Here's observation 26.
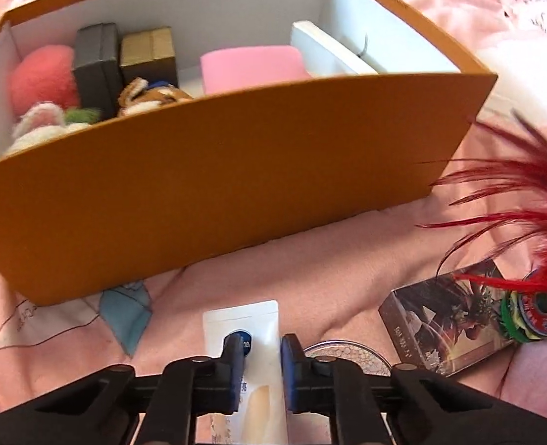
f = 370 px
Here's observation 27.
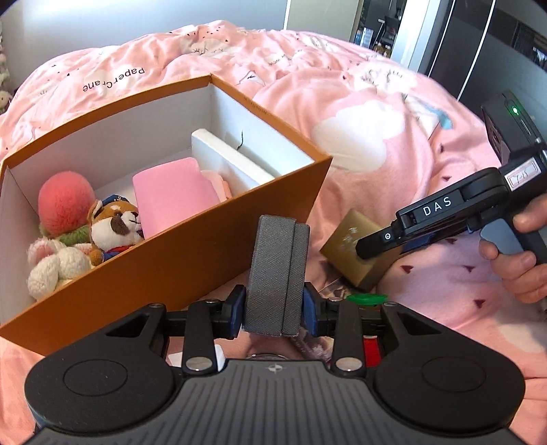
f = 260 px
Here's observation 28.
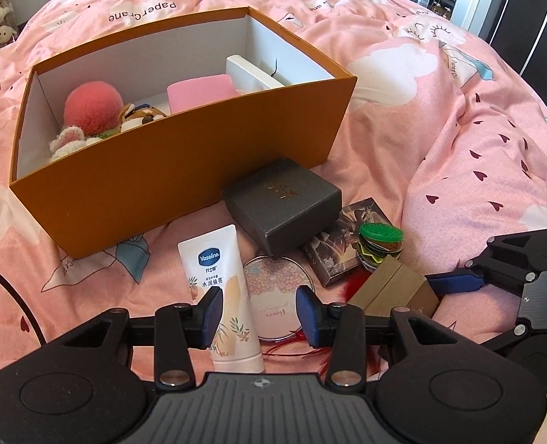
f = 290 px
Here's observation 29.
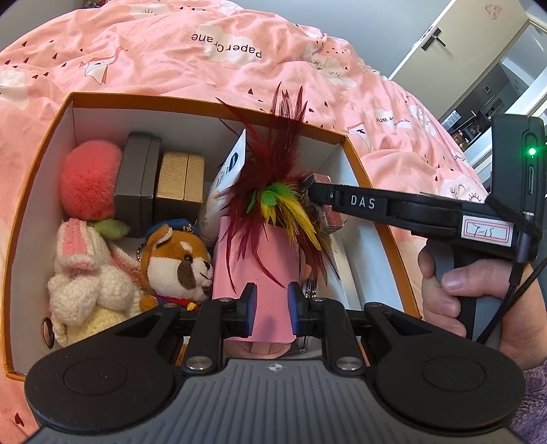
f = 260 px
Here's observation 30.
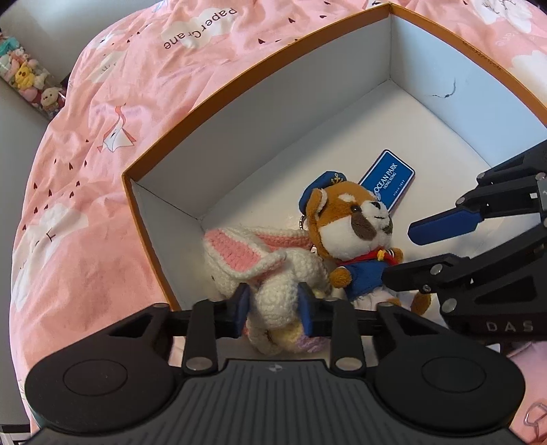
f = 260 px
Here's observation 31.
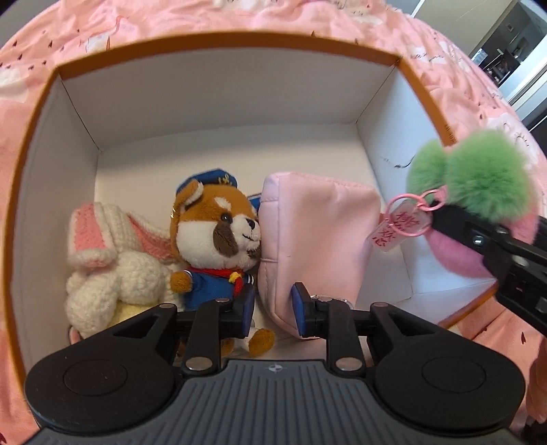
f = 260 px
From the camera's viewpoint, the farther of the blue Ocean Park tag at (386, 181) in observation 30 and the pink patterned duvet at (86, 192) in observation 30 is the pink patterned duvet.
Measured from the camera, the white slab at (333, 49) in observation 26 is 0.272 metres away.
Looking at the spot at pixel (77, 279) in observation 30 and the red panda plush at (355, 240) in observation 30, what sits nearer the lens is the red panda plush at (355, 240) in observation 30.
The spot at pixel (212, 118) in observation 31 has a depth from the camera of 0.226 metres.
